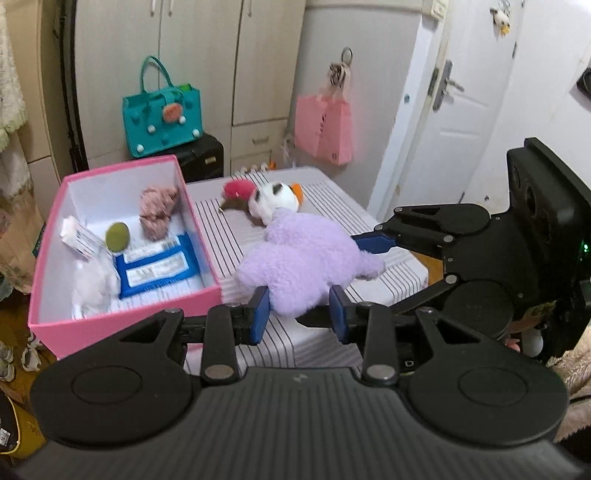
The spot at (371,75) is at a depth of 933 mm.
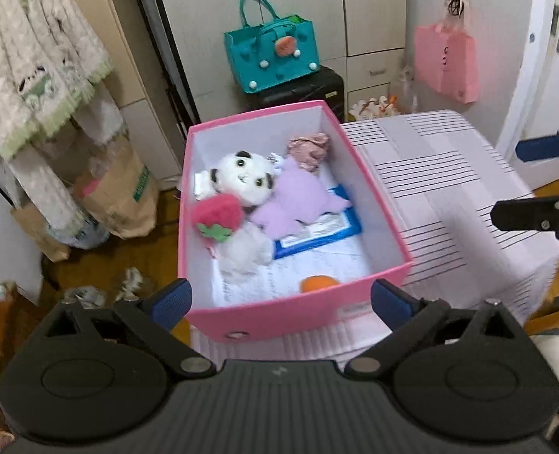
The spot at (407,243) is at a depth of 357 mm.
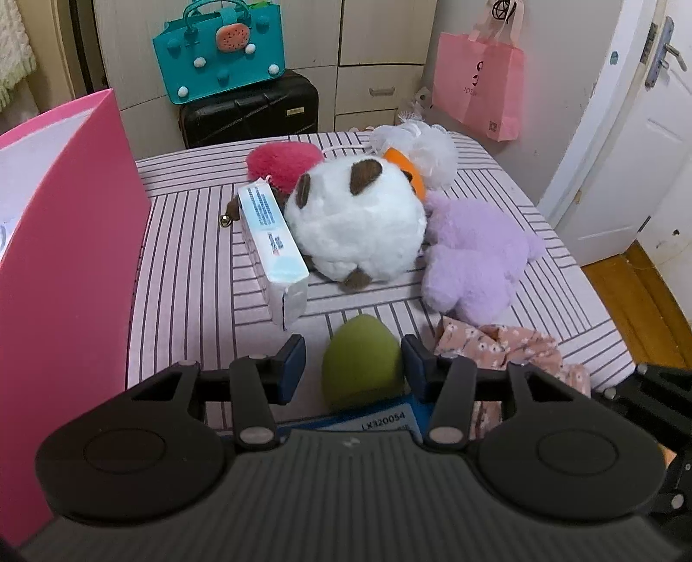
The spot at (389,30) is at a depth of 838 mm.
